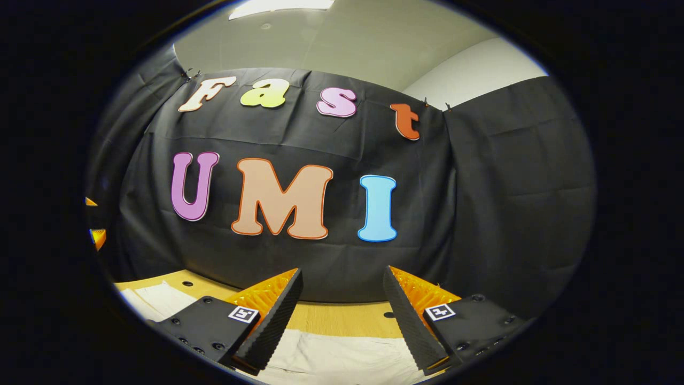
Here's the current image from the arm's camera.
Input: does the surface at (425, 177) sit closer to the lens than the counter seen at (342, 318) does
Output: nope
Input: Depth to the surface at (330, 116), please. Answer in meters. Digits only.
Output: 0.671
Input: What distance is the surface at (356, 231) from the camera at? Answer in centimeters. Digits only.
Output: 61.5
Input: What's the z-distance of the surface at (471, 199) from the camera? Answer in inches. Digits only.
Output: 28.8
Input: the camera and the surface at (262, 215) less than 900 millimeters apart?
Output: yep
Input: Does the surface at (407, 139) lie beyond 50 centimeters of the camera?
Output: yep
